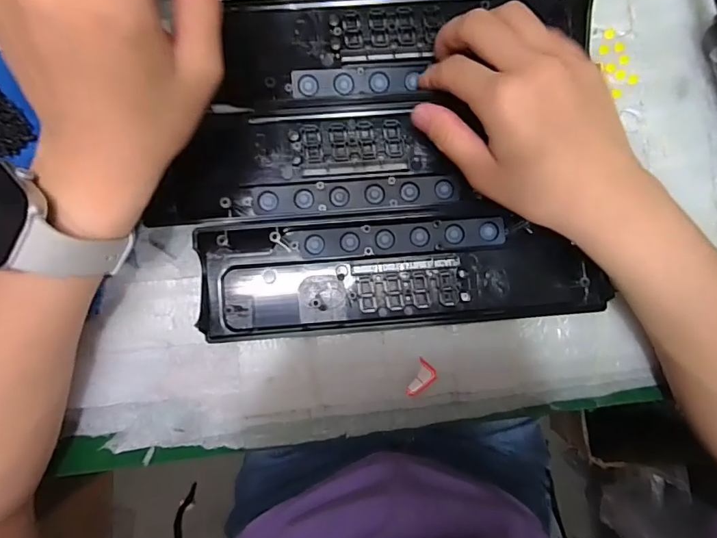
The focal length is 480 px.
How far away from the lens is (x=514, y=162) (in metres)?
0.24

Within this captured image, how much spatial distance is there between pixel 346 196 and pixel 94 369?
0.19 meters

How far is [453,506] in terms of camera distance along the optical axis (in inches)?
15.39

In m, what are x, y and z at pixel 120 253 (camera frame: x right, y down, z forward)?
(-0.119, -0.007, 0.248)

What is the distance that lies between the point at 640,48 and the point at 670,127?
0.179 feet

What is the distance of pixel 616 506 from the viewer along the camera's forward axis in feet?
3.01

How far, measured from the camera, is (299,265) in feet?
0.99

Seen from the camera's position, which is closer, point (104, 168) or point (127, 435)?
point (104, 168)

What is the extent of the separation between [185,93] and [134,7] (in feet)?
0.13

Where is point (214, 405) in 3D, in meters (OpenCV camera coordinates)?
(-0.089, 0.085, 0.303)

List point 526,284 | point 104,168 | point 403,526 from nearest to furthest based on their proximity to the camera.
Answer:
1. point 104,168
2. point 526,284
3. point 403,526

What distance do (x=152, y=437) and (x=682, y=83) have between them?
408mm

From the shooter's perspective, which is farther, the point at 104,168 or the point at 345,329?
the point at 345,329

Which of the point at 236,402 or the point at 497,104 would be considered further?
the point at 236,402

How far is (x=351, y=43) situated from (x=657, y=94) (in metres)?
0.20

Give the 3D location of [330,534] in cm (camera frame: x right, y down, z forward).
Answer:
(-2.2, 21.6, 38.8)

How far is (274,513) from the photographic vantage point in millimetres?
437

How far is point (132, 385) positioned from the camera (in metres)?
0.30

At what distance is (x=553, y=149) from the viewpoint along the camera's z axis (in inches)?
9.03

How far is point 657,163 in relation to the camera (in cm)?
30.2

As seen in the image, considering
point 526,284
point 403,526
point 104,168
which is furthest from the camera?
point 403,526

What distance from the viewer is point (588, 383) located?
300 mm

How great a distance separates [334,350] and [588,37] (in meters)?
0.25
